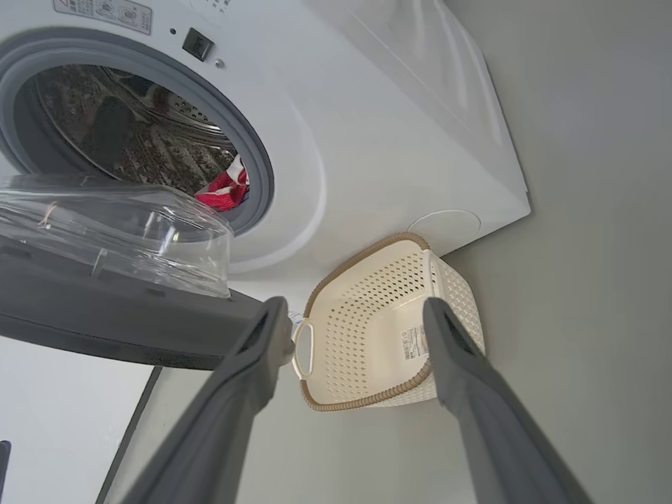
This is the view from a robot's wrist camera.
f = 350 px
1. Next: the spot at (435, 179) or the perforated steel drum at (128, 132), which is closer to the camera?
the spot at (435, 179)
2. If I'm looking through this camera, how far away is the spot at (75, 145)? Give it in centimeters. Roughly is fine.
49 centimeters
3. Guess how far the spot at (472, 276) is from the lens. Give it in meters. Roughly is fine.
0.52 meters
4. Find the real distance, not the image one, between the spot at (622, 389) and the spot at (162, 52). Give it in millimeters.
534 millimeters
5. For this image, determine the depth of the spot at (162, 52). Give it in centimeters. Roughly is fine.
30 centimeters
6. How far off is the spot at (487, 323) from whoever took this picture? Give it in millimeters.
469 millimeters
